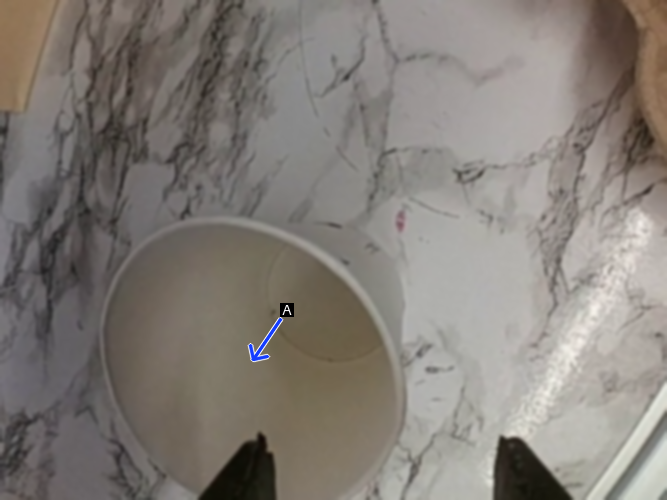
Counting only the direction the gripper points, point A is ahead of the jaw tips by 9.9 cm.
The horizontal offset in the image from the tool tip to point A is 5.2 cm to the left.
